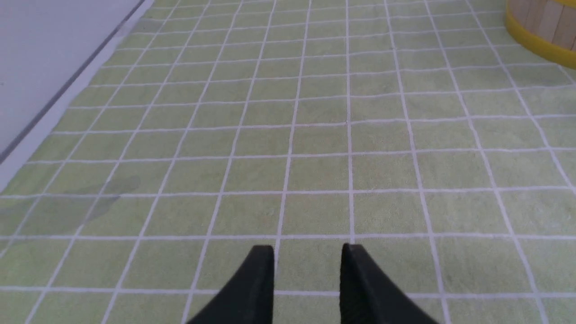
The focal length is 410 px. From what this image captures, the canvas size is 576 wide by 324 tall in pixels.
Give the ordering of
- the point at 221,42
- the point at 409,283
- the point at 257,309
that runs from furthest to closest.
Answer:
the point at 221,42 > the point at 409,283 > the point at 257,309

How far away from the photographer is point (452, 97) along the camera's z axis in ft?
1.18

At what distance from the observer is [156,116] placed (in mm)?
392

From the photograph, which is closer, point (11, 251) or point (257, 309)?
point (257, 309)

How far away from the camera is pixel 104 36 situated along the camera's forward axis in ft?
1.70

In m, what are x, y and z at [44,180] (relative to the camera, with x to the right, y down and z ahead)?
(-0.205, 0.011, 0.341)

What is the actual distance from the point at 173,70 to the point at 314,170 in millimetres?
233

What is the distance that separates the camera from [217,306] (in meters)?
0.08

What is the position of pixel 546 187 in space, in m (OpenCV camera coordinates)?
(0.172, 0.014, 0.274)

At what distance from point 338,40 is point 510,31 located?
0.18 m

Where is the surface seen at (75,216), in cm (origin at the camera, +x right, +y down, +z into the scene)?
(-16.2, 3.7, 30.7)

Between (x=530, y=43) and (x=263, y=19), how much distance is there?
0.30 meters

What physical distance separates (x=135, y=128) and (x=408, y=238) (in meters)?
0.27

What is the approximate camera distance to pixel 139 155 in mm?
351

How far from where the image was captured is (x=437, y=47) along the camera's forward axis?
0.42m

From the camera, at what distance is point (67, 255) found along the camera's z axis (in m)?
0.28

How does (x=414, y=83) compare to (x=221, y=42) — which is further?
(x=221, y=42)

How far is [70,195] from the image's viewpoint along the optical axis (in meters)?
0.33

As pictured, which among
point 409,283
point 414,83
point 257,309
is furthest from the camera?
point 414,83

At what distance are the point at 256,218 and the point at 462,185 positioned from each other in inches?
5.72

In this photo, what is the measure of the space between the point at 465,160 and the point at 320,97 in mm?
143

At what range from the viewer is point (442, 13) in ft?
1.56
